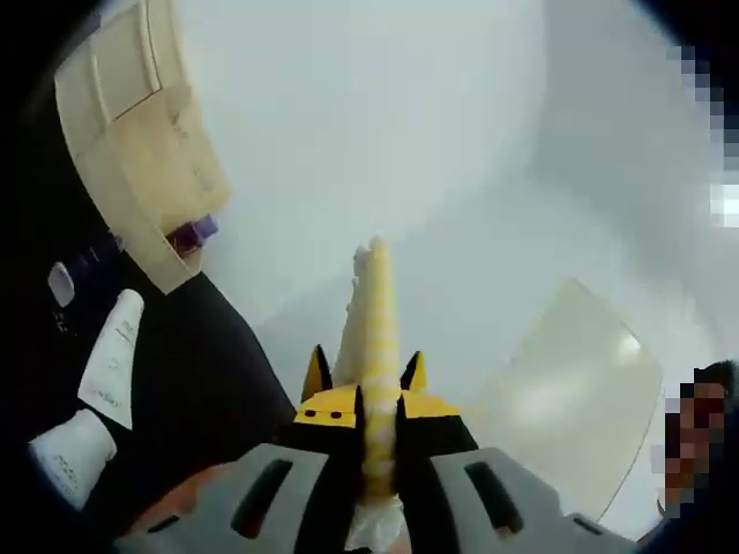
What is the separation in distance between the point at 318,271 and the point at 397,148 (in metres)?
0.41

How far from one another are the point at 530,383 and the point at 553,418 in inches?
5.05

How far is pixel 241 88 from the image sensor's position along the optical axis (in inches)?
11.07

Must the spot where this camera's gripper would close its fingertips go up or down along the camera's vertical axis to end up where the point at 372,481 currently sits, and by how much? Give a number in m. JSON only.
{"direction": "down", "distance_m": 0.025}

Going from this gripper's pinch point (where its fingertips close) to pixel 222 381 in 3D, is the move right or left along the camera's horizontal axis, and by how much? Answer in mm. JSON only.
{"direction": "left", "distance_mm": 200}

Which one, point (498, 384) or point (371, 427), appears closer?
point (371, 427)

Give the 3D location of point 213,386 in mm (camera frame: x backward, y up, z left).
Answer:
(-227, -132, 195)

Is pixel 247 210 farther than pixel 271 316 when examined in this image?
No

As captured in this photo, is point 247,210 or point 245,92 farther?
point 247,210

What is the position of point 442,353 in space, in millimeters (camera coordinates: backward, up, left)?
(-563, -188, -168)

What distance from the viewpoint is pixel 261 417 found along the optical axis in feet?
0.97

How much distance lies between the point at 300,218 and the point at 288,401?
42.9 centimetres

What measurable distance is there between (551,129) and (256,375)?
1576 millimetres

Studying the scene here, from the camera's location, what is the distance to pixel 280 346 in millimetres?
617

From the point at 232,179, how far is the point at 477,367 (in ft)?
2.23

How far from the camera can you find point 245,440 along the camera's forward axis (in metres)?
0.20

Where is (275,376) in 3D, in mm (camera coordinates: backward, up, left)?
(-534, -246, 244)

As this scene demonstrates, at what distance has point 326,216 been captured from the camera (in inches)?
23.24

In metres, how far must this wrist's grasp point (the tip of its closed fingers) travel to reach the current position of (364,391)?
0.02

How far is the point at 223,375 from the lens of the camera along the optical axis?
10.79 inches

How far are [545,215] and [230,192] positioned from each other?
1094 millimetres

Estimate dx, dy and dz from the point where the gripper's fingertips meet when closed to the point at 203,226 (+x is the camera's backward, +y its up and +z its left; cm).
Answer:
(-12.0, 11.3, 20.8)

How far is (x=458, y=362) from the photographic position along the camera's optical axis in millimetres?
543

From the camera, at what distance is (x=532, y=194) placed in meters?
0.91

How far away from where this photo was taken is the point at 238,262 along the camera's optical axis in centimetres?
50.3

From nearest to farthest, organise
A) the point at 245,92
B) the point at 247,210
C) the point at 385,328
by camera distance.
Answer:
the point at 385,328
the point at 245,92
the point at 247,210

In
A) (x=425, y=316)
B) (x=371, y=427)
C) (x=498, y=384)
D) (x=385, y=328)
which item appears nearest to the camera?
(x=371, y=427)
